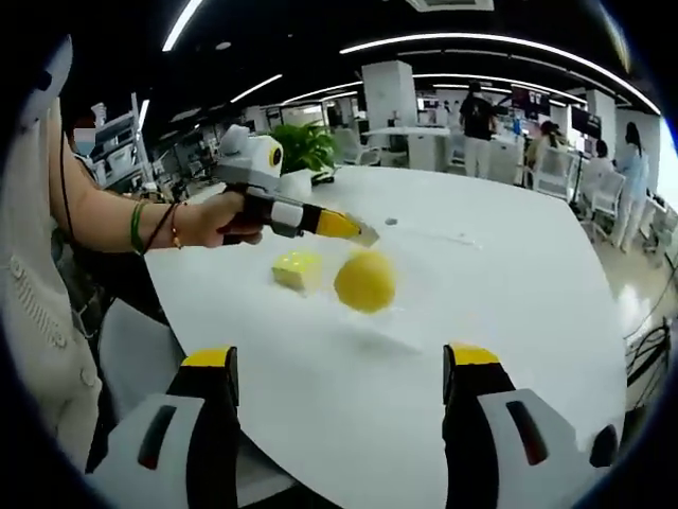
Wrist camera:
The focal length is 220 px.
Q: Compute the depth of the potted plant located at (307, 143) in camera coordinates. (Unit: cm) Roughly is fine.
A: 77 cm.
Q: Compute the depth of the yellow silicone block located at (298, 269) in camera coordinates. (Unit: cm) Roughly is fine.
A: 45 cm.
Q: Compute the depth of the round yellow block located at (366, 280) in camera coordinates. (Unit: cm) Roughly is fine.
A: 28 cm.
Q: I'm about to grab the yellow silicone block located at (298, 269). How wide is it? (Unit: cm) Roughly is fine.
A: 11 cm.
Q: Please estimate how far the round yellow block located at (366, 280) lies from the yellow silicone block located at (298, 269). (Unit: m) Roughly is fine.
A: 0.21 m.
